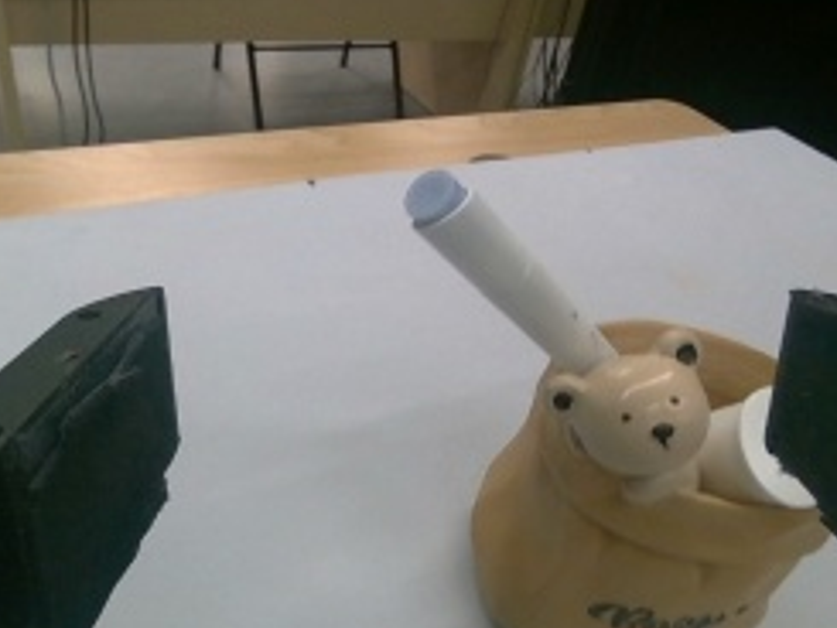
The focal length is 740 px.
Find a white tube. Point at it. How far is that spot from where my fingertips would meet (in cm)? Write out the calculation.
Where the fingertips would meet: at (462, 330), depth ≈ 11.2 cm
White tube: at (459, 223), depth ≈ 13.2 cm
Forward = object depth - fingertip depth = 13.2 - 11.2 = 2.0 cm
Right of the fingertips ≈ 0.1 cm
Down from the fingertips ≈ -1.9 cm
Distance = √(forward² + right² + down²) = √(2.0² + 0.1² + (-1.9)²) = 2.8 cm
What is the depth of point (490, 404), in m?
0.29
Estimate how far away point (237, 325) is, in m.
0.30
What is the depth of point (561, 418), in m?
0.16
